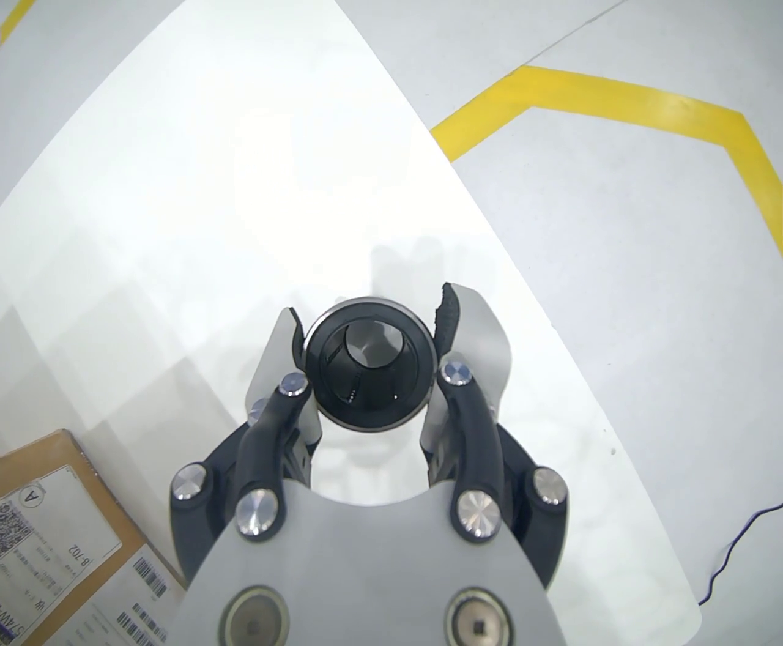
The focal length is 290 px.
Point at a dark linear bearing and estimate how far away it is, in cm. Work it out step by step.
Location: (363, 397)
Endpoints: (347, 300), (396, 426)
Size in the image = √((396 − 347)² + (426 − 300)²) = 135 px
True size ≈ 5.1 cm
Distance from the camera = focal length × true size ÷ size in the image = 290 × 5.1 ÷ 135 = 11.0 cm
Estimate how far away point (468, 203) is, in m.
0.159
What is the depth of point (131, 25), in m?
0.812
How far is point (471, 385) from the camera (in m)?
0.083
